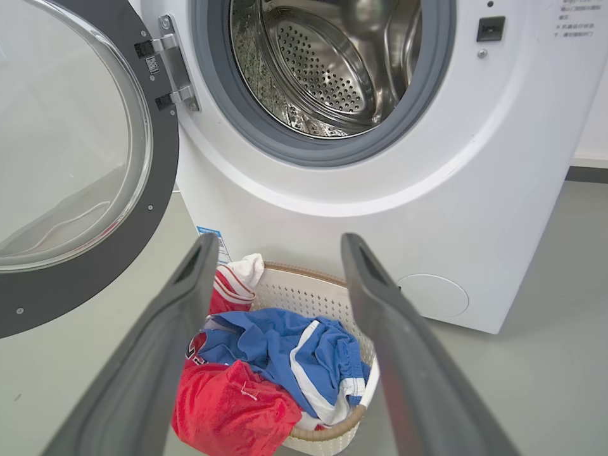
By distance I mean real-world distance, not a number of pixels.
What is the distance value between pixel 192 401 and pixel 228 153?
15.19 inches

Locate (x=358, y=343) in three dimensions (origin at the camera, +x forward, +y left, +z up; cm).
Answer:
(52.0, -8.6, -18.7)

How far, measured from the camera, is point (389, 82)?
73.3 cm

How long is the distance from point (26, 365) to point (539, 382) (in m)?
0.99

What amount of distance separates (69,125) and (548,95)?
55.6cm

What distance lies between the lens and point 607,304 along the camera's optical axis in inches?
23.74

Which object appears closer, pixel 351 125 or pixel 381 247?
pixel 381 247

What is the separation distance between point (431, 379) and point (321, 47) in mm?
809

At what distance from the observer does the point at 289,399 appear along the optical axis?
1.240 feet

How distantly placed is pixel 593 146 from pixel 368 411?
87.5 centimetres

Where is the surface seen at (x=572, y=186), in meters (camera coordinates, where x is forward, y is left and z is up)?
(0.880, -0.711, 0.111)

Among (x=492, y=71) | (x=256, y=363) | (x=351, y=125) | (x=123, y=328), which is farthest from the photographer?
(x=351, y=125)

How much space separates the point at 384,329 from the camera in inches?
3.14

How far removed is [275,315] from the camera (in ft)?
1.98

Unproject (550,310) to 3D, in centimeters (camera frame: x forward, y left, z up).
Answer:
(60.9, -45.1, -15.2)

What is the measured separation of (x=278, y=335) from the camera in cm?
54.1

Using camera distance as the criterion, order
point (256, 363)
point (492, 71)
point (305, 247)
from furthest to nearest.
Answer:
point (305, 247), point (256, 363), point (492, 71)

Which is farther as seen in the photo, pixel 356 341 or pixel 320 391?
pixel 356 341

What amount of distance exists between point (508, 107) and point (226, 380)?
16.63 inches

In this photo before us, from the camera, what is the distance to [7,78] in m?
0.32

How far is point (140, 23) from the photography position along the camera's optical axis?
403 mm

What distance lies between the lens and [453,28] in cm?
32.9

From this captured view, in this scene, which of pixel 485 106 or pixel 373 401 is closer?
pixel 485 106
